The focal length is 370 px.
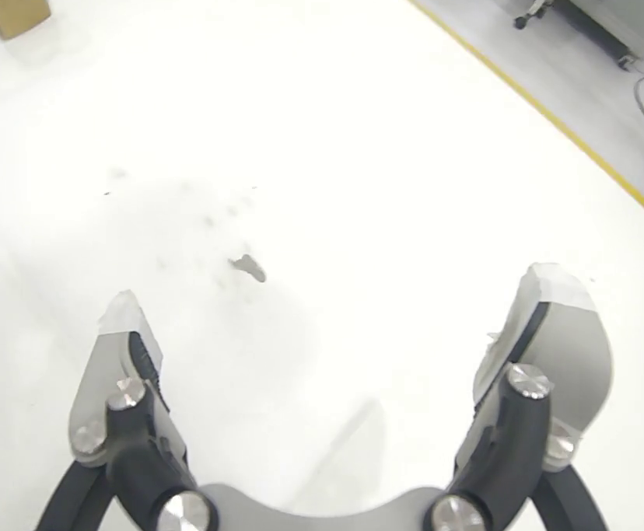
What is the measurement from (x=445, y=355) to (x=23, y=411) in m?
0.239

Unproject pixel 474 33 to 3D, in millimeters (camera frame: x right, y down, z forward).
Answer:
(803, -1225, 1943)

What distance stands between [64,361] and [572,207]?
0.422 m

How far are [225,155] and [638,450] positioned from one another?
1.187ft

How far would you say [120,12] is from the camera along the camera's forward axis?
0.964ft

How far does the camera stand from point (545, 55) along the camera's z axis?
2071 millimetres

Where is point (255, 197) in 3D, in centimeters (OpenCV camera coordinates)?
(-4.5, -4.8, 25.3)

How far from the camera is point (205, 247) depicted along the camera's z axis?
0.747ft

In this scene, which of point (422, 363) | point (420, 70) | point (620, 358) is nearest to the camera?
point (422, 363)

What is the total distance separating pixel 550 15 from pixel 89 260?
3173 mm

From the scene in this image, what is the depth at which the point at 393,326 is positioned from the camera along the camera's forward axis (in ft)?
0.793

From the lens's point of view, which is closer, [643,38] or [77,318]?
[77,318]

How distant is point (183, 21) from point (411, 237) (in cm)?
26.9

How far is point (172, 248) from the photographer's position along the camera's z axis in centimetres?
22.2

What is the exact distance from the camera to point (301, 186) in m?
0.268

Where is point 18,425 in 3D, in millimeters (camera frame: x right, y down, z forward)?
(-146, 77, 164)

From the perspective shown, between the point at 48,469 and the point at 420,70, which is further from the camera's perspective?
the point at 420,70

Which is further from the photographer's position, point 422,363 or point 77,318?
point 422,363

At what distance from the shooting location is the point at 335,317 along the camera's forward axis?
0.233 m

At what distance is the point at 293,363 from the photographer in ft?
0.700

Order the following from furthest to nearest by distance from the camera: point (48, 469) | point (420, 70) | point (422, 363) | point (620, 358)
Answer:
point (420, 70) → point (620, 358) → point (422, 363) → point (48, 469)

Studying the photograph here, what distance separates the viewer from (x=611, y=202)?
1.241 feet

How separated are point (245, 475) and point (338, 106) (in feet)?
0.927
